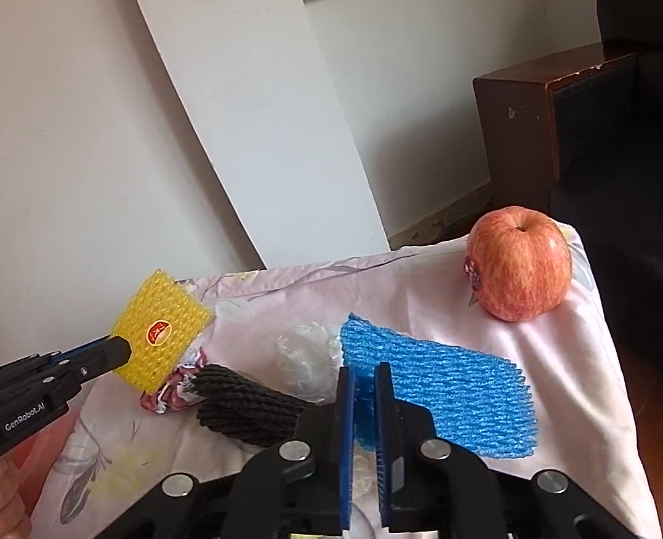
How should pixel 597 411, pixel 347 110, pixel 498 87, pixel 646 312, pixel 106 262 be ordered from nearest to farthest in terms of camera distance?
pixel 597 411, pixel 646 312, pixel 498 87, pixel 106 262, pixel 347 110

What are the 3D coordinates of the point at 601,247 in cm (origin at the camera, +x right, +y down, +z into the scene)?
(45.3, -4.1, 52.1)

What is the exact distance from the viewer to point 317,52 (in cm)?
62.4

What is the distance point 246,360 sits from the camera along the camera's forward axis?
33.1 centimetres

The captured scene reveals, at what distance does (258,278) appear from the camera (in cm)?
40.6

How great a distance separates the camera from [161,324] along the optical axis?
22.9 cm

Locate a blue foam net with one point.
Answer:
(441,397)

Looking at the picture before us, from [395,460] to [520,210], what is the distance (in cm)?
22.7

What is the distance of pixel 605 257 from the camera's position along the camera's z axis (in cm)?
52.1

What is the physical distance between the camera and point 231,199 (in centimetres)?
67.8

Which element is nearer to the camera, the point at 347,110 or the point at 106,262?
the point at 106,262

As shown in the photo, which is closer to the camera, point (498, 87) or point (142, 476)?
point (142, 476)

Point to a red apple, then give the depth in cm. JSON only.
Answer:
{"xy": [521, 264], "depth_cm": 22.1}

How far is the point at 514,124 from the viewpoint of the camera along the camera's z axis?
612mm

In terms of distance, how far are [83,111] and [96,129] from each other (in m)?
0.051

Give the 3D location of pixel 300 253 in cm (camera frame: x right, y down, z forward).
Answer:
(-6.4, -3.3, 78.4)

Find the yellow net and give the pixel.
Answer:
(162, 332)

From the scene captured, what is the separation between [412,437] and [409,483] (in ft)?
0.052

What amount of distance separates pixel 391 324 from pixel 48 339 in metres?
0.845

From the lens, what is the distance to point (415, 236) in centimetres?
117.5
